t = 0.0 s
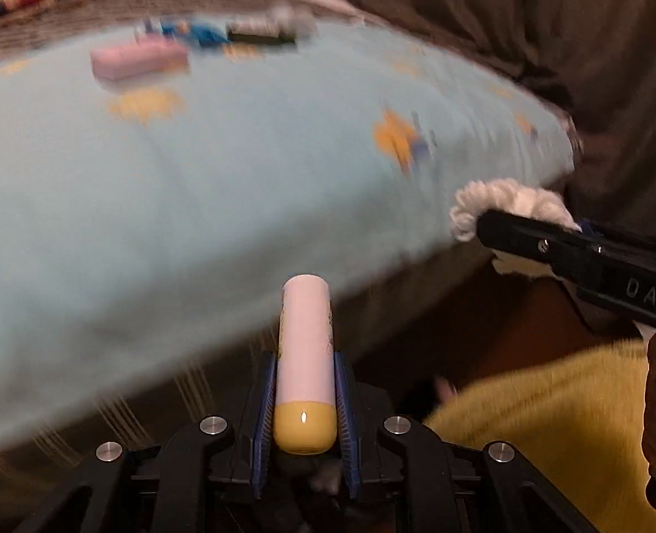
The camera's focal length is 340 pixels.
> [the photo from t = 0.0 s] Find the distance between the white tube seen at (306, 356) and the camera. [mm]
Around 105 millimetres.
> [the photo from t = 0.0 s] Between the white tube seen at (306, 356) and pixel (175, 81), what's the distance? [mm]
It comes to 250 millimetres.
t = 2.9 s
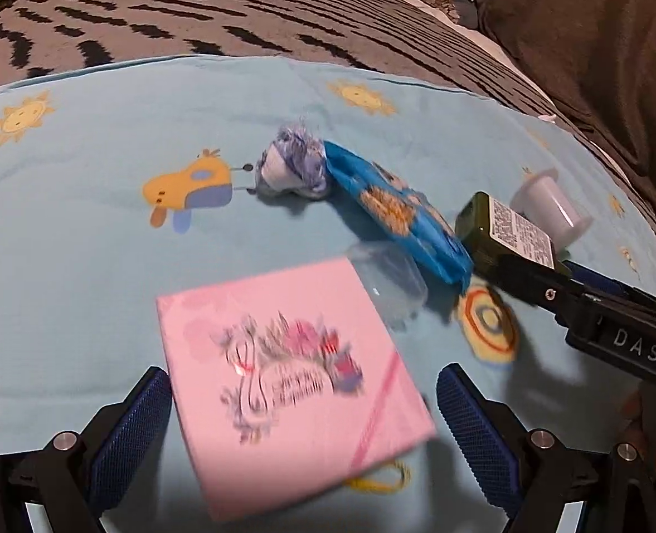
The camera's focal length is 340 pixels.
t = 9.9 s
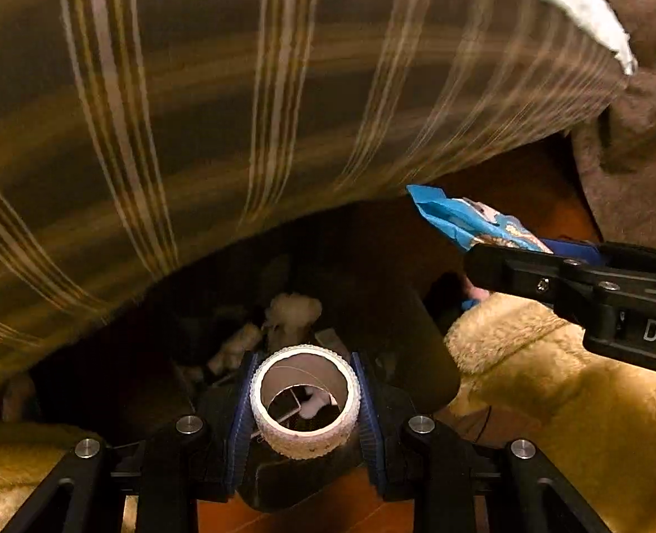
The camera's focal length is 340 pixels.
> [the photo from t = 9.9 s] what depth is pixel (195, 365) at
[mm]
Looks like 363 millimetres.
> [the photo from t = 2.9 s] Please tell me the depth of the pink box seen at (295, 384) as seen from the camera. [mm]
The pink box seen at (295, 384) sits about 96 millimetres away.
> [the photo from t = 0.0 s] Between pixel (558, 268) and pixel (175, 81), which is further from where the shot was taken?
Looks like pixel (175, 81).
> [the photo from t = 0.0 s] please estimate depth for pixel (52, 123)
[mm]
168 millimetres, roughly.
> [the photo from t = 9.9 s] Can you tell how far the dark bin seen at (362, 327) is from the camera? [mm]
Around 405 millimetres.
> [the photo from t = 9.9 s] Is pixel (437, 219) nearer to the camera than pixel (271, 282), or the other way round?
Pixel (437, 219).
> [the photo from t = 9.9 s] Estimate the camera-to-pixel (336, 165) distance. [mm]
Pixel (336, 165) sits about 127 millimetres away.
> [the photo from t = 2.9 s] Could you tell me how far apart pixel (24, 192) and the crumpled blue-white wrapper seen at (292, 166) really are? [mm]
About 152 millimetres apart.
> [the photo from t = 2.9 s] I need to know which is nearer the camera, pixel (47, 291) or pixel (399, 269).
The closer one is pixel (47, 291).
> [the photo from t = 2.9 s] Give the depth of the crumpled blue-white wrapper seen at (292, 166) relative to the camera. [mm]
It's 157 millimetres away.
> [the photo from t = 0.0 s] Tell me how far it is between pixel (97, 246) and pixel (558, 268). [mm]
184 millimetres or so.
